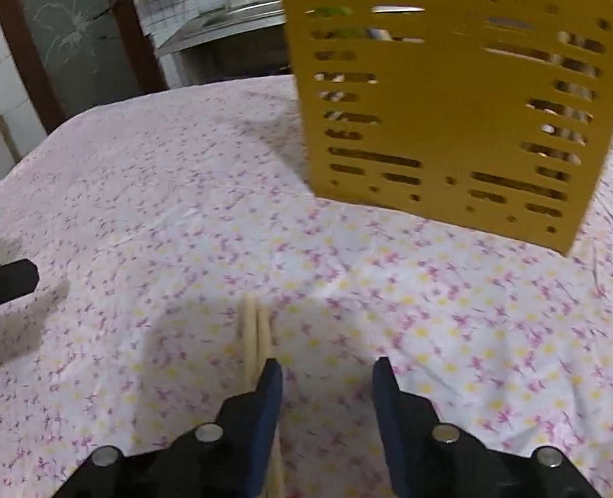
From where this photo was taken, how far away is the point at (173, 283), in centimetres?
approximately 18.1 cm
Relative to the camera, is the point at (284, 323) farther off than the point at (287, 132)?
no
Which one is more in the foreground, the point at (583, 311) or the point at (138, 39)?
the point at (583, 311)
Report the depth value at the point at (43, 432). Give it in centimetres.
approximately 12.8 cm
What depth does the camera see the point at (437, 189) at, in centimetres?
approximately 17.6 cm
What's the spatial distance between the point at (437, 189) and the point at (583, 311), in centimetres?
approximately 9.8 cm
